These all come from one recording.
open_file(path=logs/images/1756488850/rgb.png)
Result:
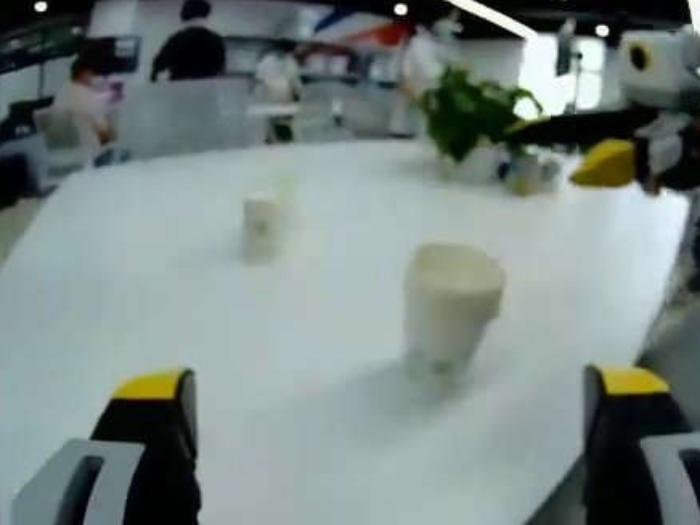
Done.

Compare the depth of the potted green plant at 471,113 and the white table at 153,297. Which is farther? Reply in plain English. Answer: The potted green plant sits farther back.
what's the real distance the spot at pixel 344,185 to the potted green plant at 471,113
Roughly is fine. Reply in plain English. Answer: Best guess: 342mm.
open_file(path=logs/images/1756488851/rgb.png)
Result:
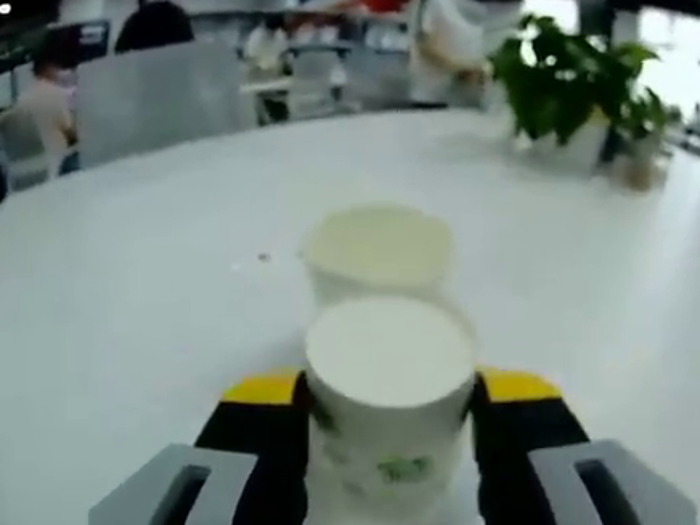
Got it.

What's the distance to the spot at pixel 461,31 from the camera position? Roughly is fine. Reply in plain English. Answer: Maybe 1120mm.
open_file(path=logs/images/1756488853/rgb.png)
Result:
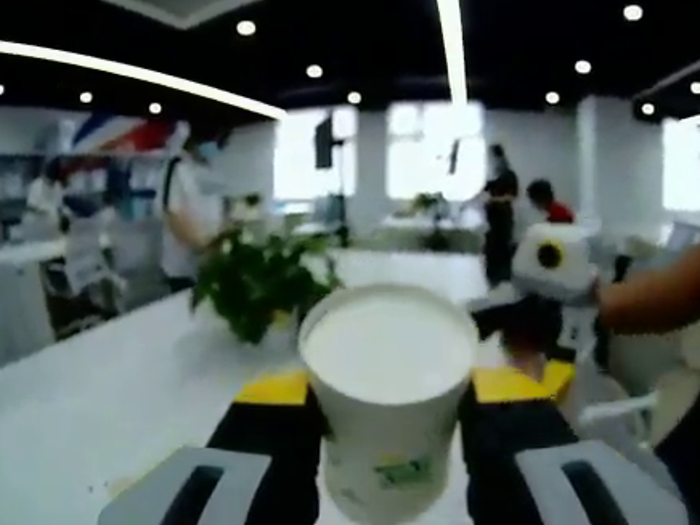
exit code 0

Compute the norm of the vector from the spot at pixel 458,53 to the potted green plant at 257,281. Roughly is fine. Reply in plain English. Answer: They're about 3312mm apart.
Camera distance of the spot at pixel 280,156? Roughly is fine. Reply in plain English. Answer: Maybe 5776mm.
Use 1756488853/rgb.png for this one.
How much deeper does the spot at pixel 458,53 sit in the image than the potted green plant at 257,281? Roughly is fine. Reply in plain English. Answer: Something like 2167mm.
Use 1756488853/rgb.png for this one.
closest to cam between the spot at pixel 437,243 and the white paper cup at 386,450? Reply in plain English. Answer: It's the white paper cup at 386,450.
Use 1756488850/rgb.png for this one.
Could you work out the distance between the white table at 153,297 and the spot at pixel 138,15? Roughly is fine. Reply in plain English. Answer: Somewhere around 5327mm.
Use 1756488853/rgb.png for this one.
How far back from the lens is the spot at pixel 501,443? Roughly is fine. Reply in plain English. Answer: That's 66mm.
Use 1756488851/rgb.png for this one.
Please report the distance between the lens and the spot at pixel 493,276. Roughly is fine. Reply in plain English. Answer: Its depth is about 270mm.
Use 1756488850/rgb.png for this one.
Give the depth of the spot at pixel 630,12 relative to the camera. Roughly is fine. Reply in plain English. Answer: Its depth is about 2376mm.
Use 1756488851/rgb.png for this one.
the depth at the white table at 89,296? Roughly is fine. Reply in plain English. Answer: I'd estimate 243mm.
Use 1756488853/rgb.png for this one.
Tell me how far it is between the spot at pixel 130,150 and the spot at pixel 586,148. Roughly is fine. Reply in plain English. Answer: Around 7049mm, point to point.
